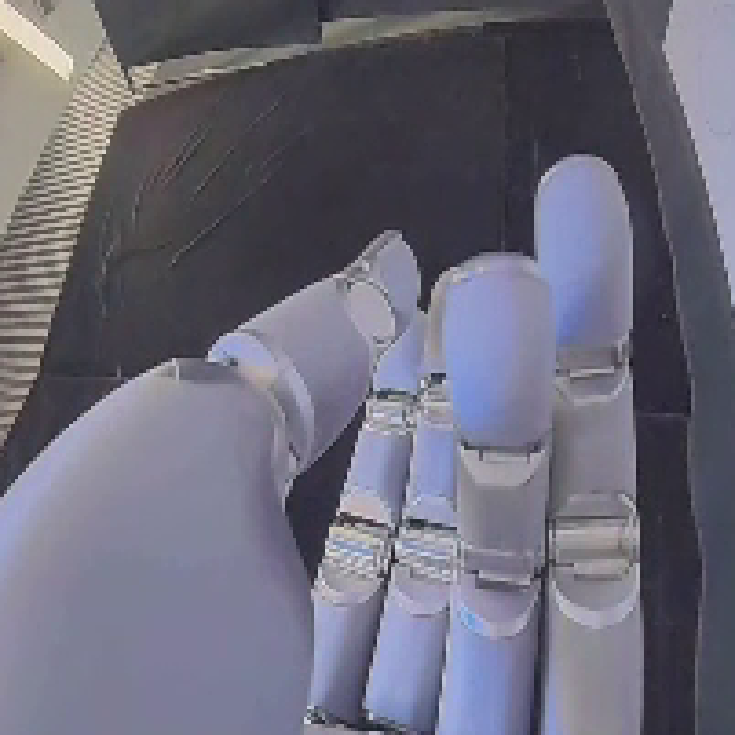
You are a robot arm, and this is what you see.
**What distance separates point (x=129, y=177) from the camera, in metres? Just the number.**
1.228

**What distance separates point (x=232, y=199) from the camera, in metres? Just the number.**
1.076

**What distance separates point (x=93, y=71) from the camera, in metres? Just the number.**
1.612

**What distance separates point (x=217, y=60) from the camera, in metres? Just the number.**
1.341

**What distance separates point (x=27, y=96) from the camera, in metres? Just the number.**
1.671

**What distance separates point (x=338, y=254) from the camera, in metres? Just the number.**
0.936

